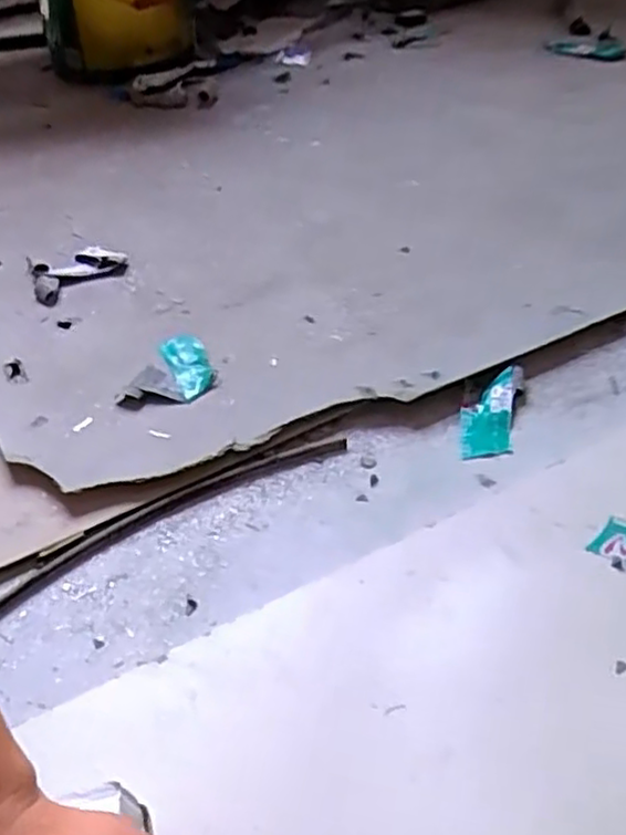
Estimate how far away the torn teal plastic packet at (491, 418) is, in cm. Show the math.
Opposite edges: (505, 367), (490, 457)
Physical size ≈ 7.8 cm
Apparent size = √((505 - 490)² + (457 - 367)²) = 91 px
Focal length ≈ 750 px
Depth = focal length · physical size / apparent size = 750 · 7.8 / 91 = 64.3 cm
